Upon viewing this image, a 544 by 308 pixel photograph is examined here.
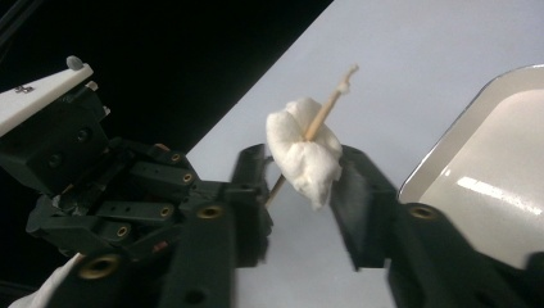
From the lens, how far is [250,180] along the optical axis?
0.083m

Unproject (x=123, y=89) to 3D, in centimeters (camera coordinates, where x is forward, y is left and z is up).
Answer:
(87.5, 46.6, 20.4)

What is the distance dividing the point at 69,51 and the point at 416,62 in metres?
0.925

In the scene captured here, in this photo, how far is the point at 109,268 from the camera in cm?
5.8

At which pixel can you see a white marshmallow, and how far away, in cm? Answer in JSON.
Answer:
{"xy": [304, 154], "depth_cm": 8.6}

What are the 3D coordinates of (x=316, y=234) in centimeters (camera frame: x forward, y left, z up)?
(24.1, -3.9, -7.0)

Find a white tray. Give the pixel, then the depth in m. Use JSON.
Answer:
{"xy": [442, 144], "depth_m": 0.202}

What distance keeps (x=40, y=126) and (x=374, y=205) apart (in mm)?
161

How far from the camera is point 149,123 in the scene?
94.4 cm

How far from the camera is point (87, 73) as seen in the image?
0.147 metres

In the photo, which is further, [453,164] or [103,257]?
[453,164]

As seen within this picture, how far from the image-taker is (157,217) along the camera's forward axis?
0.135m

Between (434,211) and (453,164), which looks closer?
(434,211)

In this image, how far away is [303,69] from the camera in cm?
40.8

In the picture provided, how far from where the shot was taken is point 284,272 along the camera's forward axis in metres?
0.238

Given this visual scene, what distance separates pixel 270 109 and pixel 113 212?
0.283 m

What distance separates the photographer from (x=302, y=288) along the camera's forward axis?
22.0 centimetres

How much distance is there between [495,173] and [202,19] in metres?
0.844

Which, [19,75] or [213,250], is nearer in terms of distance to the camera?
[213,250]
